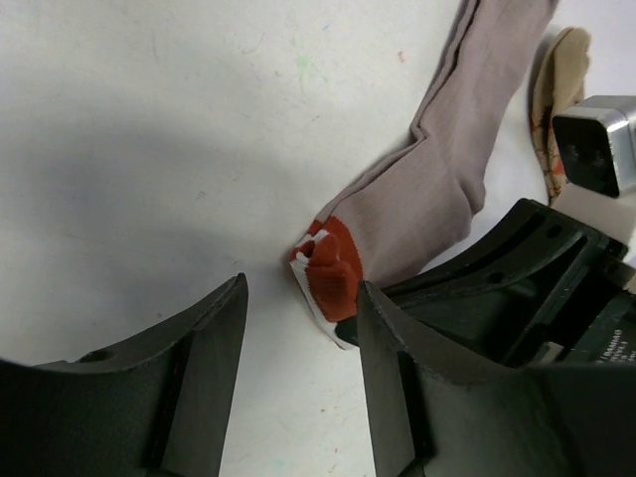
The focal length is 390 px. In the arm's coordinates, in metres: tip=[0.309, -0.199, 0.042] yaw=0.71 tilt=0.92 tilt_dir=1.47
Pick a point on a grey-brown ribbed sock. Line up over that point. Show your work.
Grey-brown ribbed sock: at (437, 189)
Spot straight below the gripper: (255, 266)
Error right in the image ~ 0.134 m
Error up in the image ~ 0.021 m
Image right, in the arm's axes = (cos(yaw), sin(yaw)) = (cos(0.71), sin(0.71)) = (0.758, 0.652)
Image up, in the arm's axes = (-sin(yaw), cos(yaw)) = (-0.652, 0.758)
Move = error right * image right + error up * image up = 0.134 * (0.758, 0.652) + 0.021 * (-0.652, 0.758) = (0.088, 0.103) m
New position = tip + move = (0.309, -0.199) + (0.088, 0.103) = (0.397, -0.096) m
Length of the move = sqrt(0.088**2 + 0.103**2) = 0.135 m
Lined up before the move (within 0.02 m)? 0.135 >= 0.02, so no
